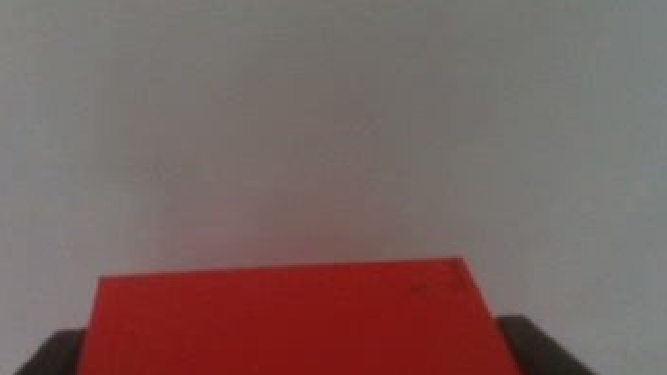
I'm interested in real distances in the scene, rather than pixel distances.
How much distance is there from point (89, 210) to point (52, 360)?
0.135 ft

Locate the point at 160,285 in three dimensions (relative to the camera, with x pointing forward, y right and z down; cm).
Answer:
(11.7, -2.3, 1.3)

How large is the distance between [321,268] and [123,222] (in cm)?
4.0

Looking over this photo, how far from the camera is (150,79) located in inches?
5.36

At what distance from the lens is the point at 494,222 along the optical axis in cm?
15.6

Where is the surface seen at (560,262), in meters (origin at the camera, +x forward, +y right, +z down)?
(0.161, 0.041, 0.013)

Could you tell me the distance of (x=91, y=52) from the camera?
133 mm

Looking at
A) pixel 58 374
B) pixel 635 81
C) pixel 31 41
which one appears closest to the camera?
pixel 58 374

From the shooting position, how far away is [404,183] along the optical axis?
150 millimetres

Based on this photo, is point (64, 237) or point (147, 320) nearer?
point (147, 320)

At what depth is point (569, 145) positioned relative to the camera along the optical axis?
0.15m

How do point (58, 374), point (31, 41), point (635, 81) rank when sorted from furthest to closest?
1. point (635, 81)
2. point (31, 41)
3. point (58, 374)

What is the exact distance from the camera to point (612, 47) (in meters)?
0.15

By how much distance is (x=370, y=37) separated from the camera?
0.14 metres

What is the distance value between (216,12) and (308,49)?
0.02 m

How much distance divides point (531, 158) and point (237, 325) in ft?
0.22

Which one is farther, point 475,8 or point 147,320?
point 475,8

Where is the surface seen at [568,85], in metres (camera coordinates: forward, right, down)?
(0.150, 0.039, -0.017)

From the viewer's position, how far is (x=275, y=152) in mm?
144

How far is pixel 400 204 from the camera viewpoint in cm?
15.2

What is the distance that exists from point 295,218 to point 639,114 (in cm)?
6.2

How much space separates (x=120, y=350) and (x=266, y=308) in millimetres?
20

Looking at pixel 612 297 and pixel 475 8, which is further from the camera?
pixel 612 297
